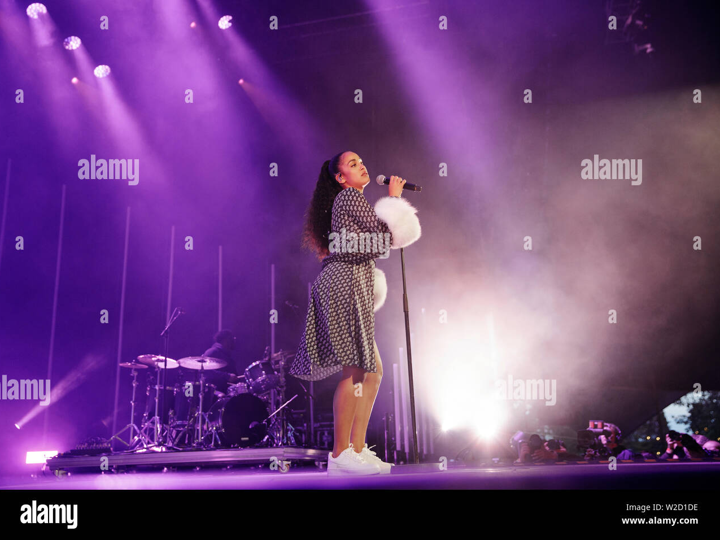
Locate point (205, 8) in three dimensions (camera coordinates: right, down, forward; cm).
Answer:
(-166, -282, 612)

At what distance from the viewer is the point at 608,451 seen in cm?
498

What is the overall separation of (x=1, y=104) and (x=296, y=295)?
385cm

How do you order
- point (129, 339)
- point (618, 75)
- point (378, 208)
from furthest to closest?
point (129, 339) → point (618, 75) → point (378, 208)

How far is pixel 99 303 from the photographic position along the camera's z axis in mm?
6655

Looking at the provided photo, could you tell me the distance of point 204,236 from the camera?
23.0 ft

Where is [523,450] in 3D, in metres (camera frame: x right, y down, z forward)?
(1.41, 1.56, 4.90)

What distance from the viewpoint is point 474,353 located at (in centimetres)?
629

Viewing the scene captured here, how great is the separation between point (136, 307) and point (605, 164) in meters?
5.53

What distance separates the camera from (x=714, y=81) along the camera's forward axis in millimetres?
5607

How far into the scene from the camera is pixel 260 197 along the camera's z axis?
6.88 m

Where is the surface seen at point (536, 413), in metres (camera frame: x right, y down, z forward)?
(2.04, 1.66, 6.57)

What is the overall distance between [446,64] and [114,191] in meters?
4.08

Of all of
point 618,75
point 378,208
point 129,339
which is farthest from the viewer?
point 129,339

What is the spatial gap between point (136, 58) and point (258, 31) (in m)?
1.42

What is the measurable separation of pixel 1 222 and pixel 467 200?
16.9 feet

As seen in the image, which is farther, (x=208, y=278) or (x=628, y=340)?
(x=208, y=278)

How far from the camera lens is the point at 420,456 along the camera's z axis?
5903 millimetres

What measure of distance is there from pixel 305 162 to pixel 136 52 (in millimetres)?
2204

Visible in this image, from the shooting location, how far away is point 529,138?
6.05 metres

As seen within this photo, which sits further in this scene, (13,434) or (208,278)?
(208,278)

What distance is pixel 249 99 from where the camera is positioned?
6.56 metres

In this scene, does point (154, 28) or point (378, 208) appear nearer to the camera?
point (378, 208)
